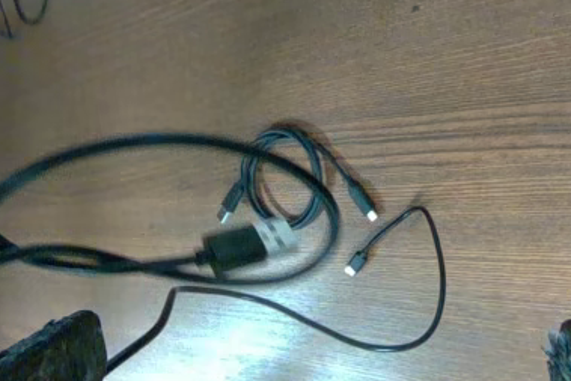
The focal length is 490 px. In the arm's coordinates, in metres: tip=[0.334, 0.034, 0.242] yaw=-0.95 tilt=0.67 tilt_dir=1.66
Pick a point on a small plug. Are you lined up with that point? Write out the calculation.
Small plug: pixel (359, 259)
Going straight down, the gripper lands at: (563, 184)
Gap right in the image: about -0.145 m
Gap up in the image: about -0.074 m
Image right, in the arm's axes = (cos(yaw), sin(yaw)) = (cos(-0.95), sin(-0.95)) = (0.582, -0.813)
Image up, in the arm's axes = (-sin(yaw), cos(yaw)) = (0.813, 0.582)
Move = gap right * image right + gap up * image up = -0.145 * (0.582, -0.813) + (-0.074) * (0.813, 0.582) = (-0.145, 0.075) m
Goal = tip + move = (0.334, 0.034) + (-0.145, 0.075) = (0.189, 0.109) m
Distance to move = sqrt((-0.145)^2 + 0.075^2) = 0.163 m
Lined up (within 0.02 m)? 0.163 >= 0.02, so no
